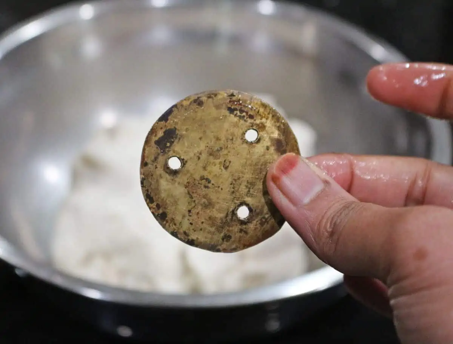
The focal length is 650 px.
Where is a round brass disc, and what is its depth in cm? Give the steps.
Pixel: (214, 169)
Edge pixels: (202, 248), (228, 90)
Span in the image = √((228 - 202)² + (248 - 90)²) = 160 px
Real span ≈ 5.1 cm
Depth = focal length × real span / span in the image = 650 × 5.1 / 160 = 20.7 cm
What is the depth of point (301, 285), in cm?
23.3
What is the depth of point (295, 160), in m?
0.204
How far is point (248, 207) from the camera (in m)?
0.209
